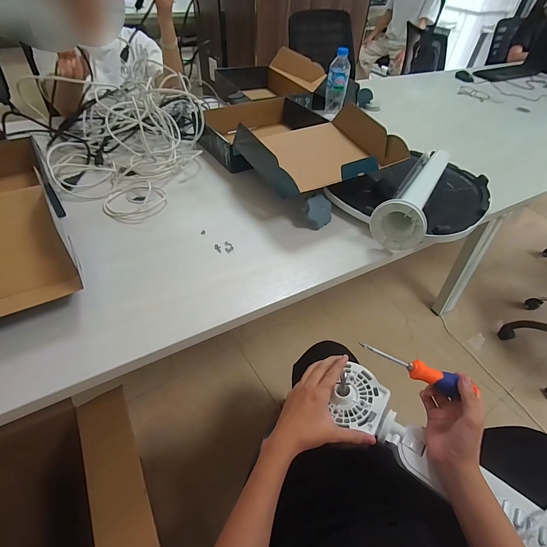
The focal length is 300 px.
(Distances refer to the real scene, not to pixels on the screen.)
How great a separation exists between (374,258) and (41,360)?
0.63 metres

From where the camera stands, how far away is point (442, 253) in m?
1.43

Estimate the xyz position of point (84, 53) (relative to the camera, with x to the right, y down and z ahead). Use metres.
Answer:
(-0.461, -0.526, 0.800)

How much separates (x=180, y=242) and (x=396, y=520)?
607 mm

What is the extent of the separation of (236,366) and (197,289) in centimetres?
82.6

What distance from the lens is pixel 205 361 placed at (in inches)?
48.59

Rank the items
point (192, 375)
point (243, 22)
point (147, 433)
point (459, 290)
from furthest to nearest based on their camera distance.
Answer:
point (243, 22) → point (459, 290) → point (192, 375) → point (147, 433)

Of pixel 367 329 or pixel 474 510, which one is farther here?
pixel 367 329

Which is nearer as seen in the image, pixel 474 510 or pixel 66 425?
pixel 474 510

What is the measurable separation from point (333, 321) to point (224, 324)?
3.600 ft

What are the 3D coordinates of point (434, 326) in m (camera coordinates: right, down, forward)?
(0.815, 0.278, 1.488)

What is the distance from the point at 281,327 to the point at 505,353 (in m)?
1.08

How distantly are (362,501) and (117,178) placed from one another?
879 millimetres

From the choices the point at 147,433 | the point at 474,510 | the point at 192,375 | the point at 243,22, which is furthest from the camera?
the point at 243,22

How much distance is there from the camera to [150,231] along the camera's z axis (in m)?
0.66

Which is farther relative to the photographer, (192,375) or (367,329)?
(367,329)

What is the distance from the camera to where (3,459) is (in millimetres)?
565

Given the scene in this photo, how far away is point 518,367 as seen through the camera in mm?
1361

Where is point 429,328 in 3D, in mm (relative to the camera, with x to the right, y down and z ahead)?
(788, 286, 1482)

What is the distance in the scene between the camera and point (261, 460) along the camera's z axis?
402mm

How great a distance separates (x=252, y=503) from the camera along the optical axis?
366 mm

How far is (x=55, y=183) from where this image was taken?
0.75 m

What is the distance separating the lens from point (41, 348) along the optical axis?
47.5cm
